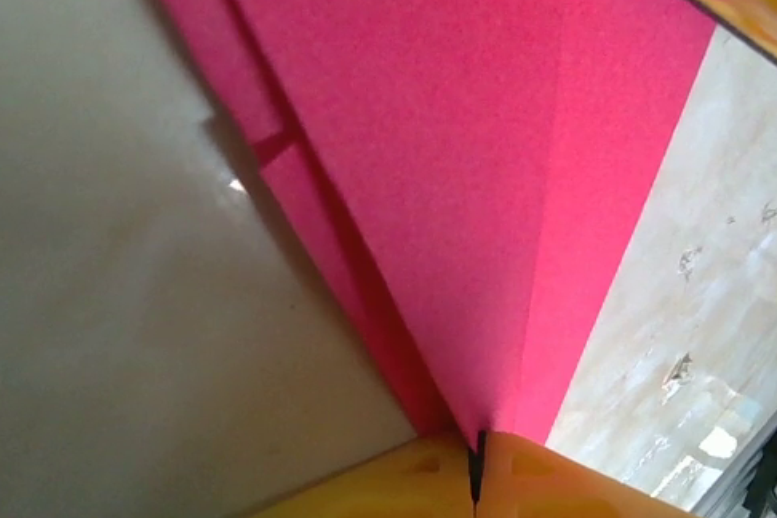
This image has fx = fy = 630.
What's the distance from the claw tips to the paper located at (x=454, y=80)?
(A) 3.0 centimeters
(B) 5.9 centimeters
B
